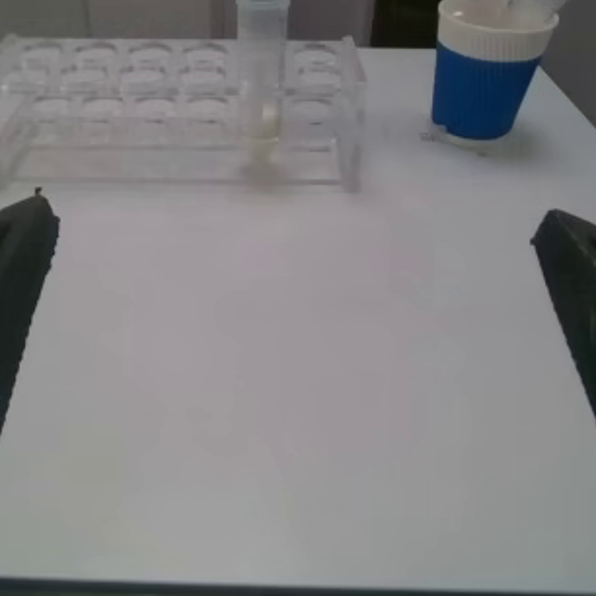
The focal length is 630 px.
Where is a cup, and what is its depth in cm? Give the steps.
Location: (491, 43)
Edge pixels: (437, 50), (527, 87)
Apparent size = √((527 - 437)² + (87 - 50)²) = 97 px
Actual size ≈ 6.5 cm
Depth = focal length × actual size / apparent size = 630 × 6.5 / 97 = 42.2 cm
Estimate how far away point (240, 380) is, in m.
0.296
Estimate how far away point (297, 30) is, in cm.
128.5
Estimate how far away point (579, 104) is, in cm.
157.2
